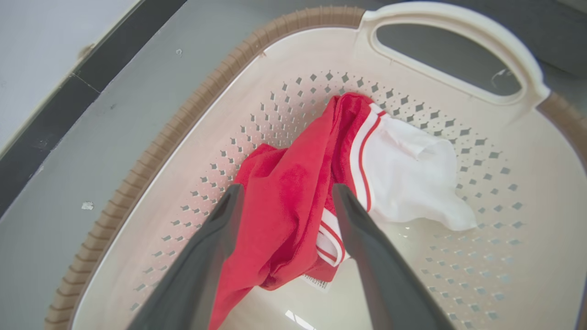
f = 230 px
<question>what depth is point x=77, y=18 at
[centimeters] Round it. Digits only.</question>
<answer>25</answer>
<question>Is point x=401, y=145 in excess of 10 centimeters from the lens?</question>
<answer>Yes</answer>
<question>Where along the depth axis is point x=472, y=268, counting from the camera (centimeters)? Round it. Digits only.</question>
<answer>15</answer>
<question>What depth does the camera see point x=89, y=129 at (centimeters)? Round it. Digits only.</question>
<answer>30</answer>
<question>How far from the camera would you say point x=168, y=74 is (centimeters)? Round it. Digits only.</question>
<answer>32</answer>
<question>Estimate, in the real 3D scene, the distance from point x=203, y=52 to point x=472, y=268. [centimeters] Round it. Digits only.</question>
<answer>39</answer>
